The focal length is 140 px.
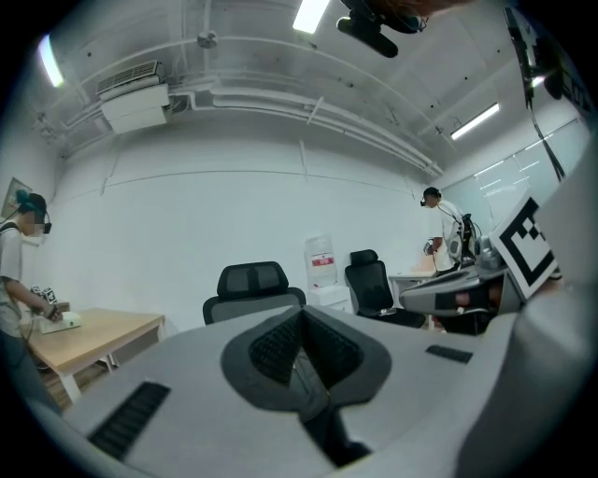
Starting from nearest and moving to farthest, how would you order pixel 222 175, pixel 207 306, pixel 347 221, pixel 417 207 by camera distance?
pixel 207 306, pixel 222 175, pixel 347 221, pixel 417 207

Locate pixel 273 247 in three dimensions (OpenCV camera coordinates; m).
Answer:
(-0.237, 0.078, 1.247)

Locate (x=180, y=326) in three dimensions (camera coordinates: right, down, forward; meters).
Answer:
(-0.973, 0.715, 0.839)

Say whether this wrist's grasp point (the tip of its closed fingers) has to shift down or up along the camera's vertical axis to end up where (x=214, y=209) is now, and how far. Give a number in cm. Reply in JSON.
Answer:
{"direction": "up", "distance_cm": 31.9}

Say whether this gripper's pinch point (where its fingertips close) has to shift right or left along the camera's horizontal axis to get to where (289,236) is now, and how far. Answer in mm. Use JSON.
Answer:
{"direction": "left", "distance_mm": 107}

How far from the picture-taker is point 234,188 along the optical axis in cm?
123.3

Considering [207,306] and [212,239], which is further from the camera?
[212,239]

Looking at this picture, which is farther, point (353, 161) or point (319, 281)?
point (353, 161)

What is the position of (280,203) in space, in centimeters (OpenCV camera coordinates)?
(-18.7, -34.9, 135.8)

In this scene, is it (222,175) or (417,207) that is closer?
(222,175)

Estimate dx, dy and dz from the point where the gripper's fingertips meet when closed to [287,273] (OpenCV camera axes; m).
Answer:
(-0.119, 0.252, 1.132)

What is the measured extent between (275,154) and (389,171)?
210.9 centimetres

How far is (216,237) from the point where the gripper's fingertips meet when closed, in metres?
1.223

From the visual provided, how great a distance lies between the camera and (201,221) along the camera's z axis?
107.6 centimetres

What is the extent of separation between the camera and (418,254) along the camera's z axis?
2041 mm

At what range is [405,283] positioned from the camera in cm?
147.4

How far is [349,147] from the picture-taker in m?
1.961

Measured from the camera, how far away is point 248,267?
2.287 feet

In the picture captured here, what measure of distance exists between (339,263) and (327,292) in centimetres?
47.7

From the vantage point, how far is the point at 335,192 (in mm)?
1628

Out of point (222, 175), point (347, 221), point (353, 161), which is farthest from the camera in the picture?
point (353, 161)

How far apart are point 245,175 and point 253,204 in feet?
1.104

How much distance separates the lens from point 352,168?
1847 millimetres

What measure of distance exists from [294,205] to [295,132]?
1.162 metres

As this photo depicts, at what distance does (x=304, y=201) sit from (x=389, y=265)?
141.0cm

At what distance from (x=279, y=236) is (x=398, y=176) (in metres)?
2.660

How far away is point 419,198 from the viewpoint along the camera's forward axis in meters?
2.474
